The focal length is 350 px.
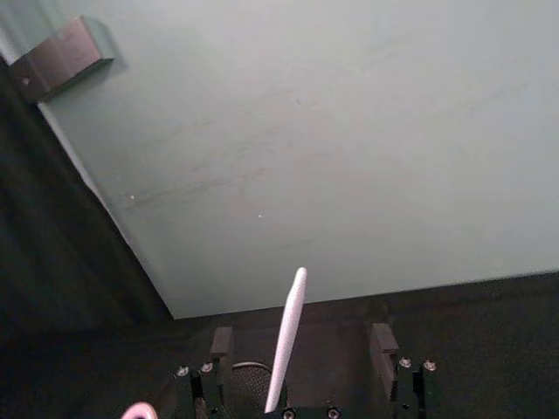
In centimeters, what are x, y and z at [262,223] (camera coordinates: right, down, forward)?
(-3.9, 3.3, 81.9)

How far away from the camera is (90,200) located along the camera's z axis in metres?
0.889

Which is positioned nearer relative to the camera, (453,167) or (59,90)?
(453,167)

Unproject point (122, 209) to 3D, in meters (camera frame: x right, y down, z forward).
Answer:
(-0.422, -0.002, 0.926)

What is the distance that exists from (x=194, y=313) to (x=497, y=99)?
90.8 cm

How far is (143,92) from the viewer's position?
76.0 cm

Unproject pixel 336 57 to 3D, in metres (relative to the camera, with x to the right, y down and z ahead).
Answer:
(0.105, -0.279, 0.625)

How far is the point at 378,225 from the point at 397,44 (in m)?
0.354

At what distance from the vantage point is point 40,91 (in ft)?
2.594

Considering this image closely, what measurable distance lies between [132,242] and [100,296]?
166 millimetres

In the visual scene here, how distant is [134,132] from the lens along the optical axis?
2.663ft

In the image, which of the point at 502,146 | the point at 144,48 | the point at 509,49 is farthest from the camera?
the point at 144,48

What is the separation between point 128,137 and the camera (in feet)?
2.696

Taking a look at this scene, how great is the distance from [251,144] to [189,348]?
428 millimetres

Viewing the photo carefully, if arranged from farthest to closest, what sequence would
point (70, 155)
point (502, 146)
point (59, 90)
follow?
point (70, 155) > point (59, 90) > point (502, 146)

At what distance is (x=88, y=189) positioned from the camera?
0.894 meters

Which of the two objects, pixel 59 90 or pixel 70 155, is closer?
pixel 59 90

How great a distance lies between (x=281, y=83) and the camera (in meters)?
0.671

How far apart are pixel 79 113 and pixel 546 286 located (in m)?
0.954

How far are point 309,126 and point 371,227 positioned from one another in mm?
255

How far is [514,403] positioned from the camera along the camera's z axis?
26.8cm

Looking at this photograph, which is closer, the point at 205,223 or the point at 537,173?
the point at 537,173

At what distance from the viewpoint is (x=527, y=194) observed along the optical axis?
2.076 feet
